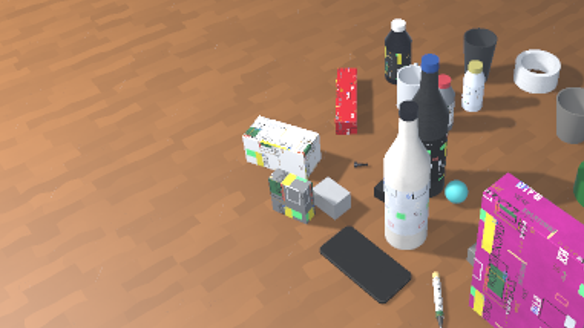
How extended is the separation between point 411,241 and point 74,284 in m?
0.566

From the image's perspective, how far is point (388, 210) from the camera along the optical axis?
3.894 feet

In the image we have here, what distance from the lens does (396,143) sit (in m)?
1.095

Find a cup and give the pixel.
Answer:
[570, 123]

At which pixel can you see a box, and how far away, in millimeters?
[292, 195], 1261 millimeters

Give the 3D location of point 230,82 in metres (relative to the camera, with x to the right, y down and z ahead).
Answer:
(-0.136, -0.186, 1.604)

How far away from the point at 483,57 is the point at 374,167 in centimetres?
35.0

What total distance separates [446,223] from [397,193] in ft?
0.586

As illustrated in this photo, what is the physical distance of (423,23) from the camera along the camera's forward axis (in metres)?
1.701

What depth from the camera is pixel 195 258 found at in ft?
4.179

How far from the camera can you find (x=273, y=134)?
136.9 cm

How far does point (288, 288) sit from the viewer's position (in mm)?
1208

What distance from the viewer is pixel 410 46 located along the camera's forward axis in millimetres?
1482

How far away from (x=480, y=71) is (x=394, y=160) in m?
0.409

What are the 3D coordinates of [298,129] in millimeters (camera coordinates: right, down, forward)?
(13, -67, 1372)

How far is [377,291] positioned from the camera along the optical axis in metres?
1.173
